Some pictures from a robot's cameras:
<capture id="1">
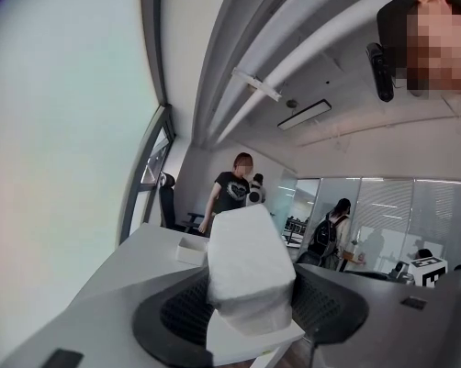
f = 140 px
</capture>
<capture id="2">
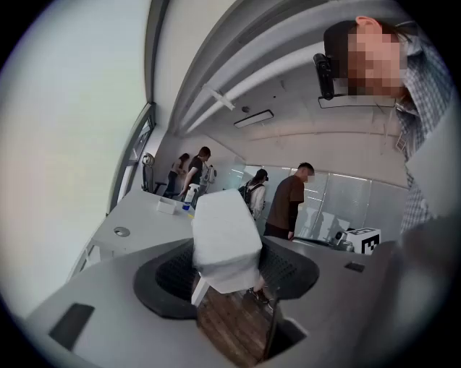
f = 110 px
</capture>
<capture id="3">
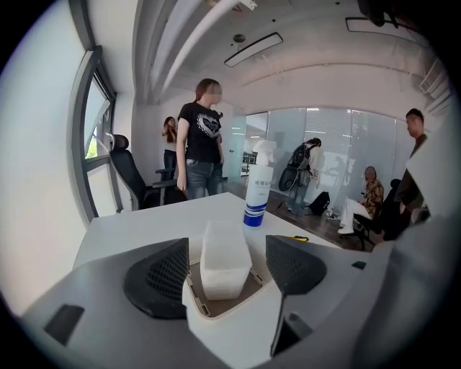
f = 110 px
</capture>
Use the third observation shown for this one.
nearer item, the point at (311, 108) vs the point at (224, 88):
the point at (311, 108)
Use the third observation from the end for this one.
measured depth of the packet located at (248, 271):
0.07 metres
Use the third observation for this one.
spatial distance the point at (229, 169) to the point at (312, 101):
2.97 metres
